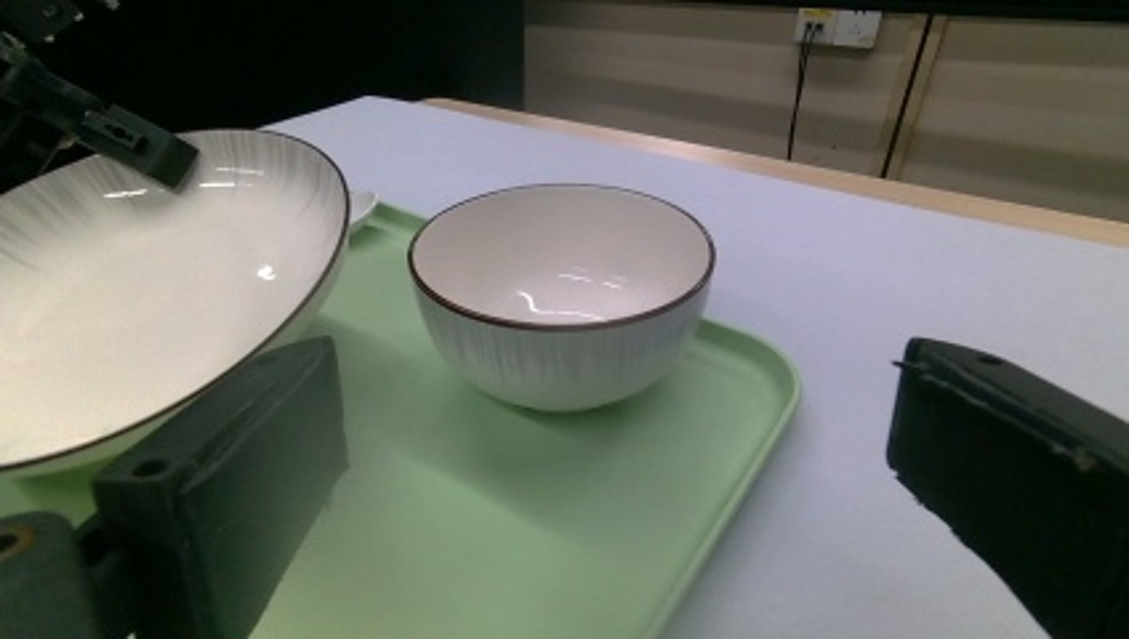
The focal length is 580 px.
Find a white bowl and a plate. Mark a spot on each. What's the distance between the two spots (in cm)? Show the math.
White bowl: at (560, 283), depth ~ 27.6 cm
Plate: at (137, 280), depth ~ 25.8 cm
Gap across the image ~ 19.0 cm
Depth gap = 27.6 - 25.8 = 1.8 cm
Total distance = sqrt(gap across the image**2 + depth gap**2) = sqrt(19.0**2 + 1.8**2) = 19.1 cm
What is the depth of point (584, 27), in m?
1.75
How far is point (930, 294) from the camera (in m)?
0.31
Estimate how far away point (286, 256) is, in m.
0.26
